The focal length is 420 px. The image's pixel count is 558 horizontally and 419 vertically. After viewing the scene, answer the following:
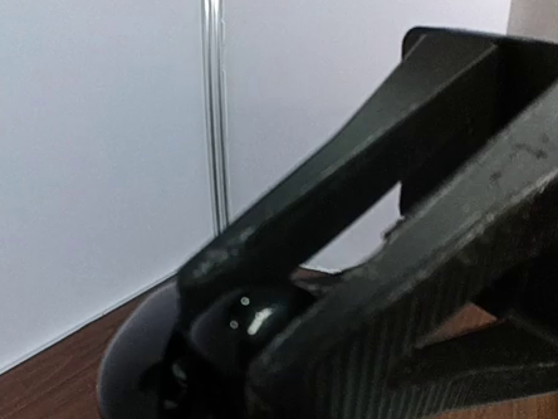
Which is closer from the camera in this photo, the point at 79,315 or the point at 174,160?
the point at 79,315

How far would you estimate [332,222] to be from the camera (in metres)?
0.06

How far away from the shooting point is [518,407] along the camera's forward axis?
16.65 inches

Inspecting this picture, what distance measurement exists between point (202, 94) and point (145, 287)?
42.2 centimetres

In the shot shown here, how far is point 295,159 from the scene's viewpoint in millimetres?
851

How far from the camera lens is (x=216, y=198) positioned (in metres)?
0.96

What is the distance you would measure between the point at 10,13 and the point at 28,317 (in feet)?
1.51

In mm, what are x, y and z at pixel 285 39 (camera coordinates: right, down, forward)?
(14, -335, 790)

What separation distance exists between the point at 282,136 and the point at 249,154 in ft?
0.30

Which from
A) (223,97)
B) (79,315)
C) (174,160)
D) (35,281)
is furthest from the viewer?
(223,97)

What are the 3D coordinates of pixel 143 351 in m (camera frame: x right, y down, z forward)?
(-0.024, 0.026, 0.071)

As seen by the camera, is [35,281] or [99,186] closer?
[35,281]

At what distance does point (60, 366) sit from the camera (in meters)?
0.53

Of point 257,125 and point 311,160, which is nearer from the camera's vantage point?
point 311,160

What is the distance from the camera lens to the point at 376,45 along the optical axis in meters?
0.71

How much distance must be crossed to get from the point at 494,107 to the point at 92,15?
0.71 m

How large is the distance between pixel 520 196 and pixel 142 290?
79.1 cm

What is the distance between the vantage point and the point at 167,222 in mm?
832

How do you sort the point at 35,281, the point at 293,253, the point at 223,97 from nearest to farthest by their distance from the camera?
the point at 293,253, the point at 35,281, the point at 223,97

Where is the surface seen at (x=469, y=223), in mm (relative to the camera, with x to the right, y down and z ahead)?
(21, 2, 44)

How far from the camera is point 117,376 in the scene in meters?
0.07

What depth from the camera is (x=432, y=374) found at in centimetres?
5.3

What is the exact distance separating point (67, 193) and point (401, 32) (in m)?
0.63
